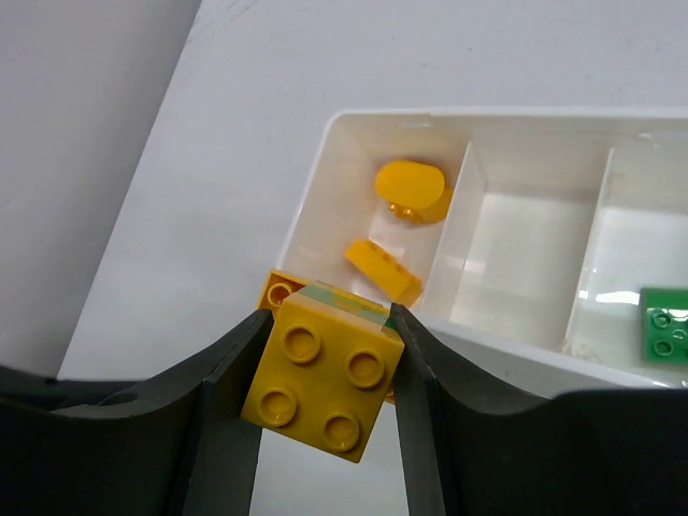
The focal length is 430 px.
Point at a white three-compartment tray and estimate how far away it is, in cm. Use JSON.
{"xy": [506, 345], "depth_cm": 22.0}
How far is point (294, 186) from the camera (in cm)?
45.3
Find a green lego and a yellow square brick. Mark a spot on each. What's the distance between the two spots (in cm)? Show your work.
Green lego: at (667, 328), depth ≈ 24.4 cm
Yellow square brick: at (321, 375), depth ≈ 10.0 cm
Gap in the image plane ≈ 19.3 cm
Depth gap = 24.4 − 10.0 = 14.4 cm
Total distance = √(gap in the image plane² + depth gap²) = √(19.3² + 14.4²) = 24.1 cm
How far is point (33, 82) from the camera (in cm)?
55.9
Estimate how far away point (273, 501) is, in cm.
36.1
